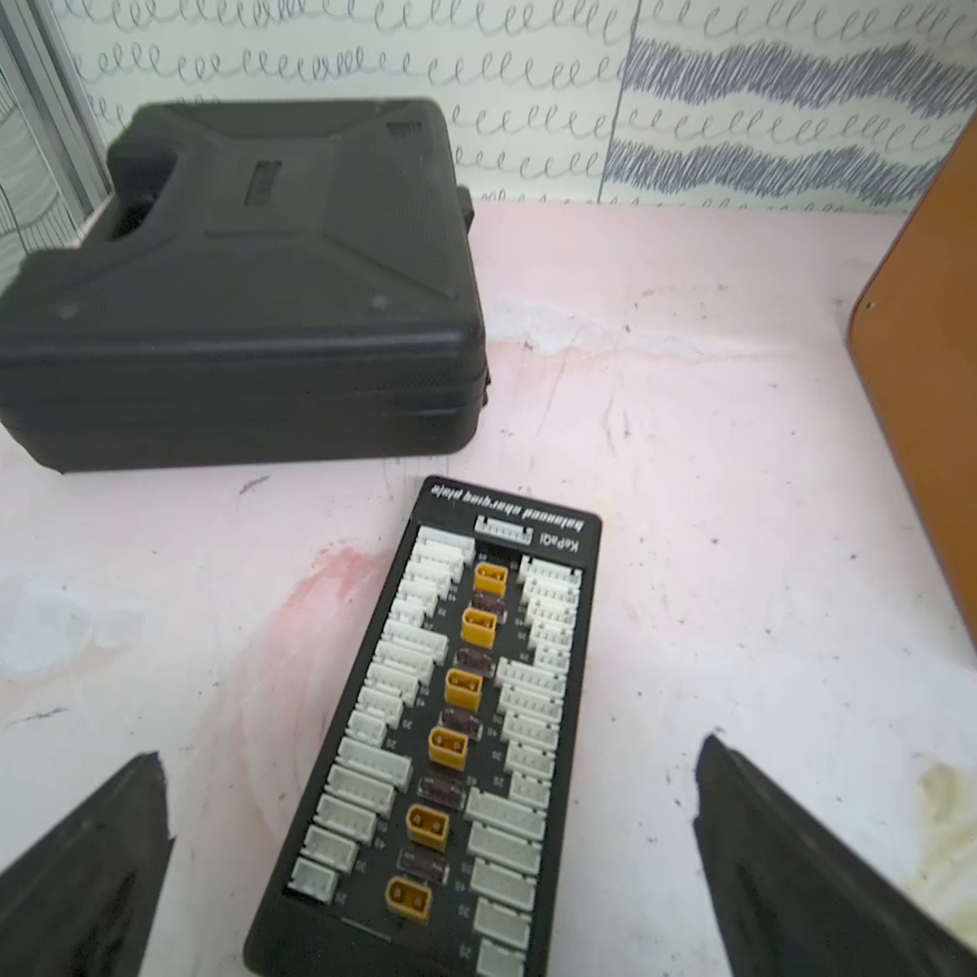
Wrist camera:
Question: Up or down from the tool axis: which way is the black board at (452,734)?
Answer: down

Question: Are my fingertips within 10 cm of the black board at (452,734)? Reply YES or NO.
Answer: YES

